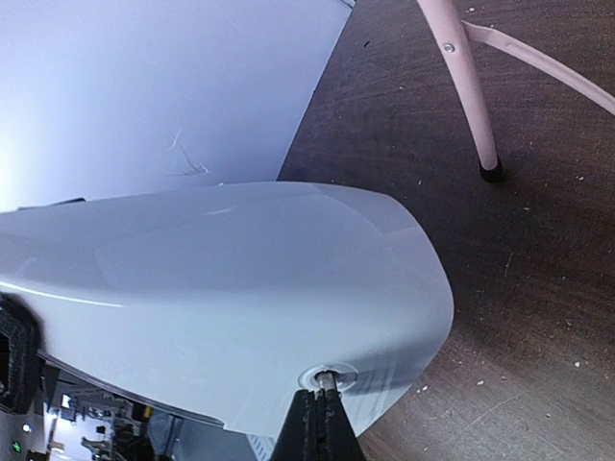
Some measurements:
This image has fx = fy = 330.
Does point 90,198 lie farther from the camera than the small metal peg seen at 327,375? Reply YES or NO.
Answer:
YES.
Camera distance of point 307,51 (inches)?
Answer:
25.7 in, roughly.
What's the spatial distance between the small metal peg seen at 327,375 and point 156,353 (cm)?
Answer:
They're about 5.5 cm apart.
